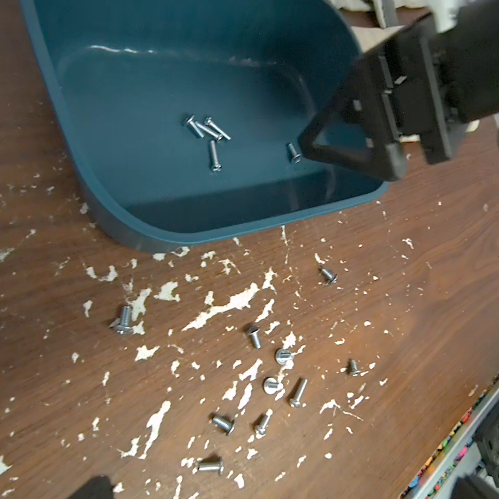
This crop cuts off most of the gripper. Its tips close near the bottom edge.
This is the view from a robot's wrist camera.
At what distance from the camera does the dark teal storage box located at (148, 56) appear?
Answer:
Roughly 257 mm.
Sideways move to line up with the dark teal storage box, please.
Answer:
Left 96 mm.
